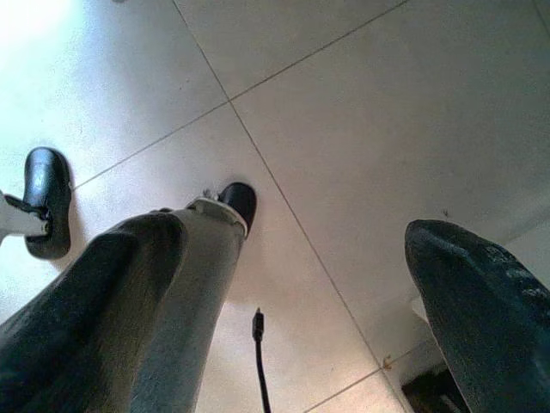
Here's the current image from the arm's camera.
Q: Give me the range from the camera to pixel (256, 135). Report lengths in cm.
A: ~60.4 cm
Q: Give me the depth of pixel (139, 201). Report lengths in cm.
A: ~60.3 cm
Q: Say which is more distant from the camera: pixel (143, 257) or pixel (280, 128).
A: pixel (280, 128)
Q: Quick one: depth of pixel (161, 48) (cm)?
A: ~58.9 cm
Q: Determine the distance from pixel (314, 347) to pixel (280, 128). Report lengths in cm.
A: ~40.2 cm
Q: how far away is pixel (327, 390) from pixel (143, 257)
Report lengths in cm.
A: ~68.8 cm
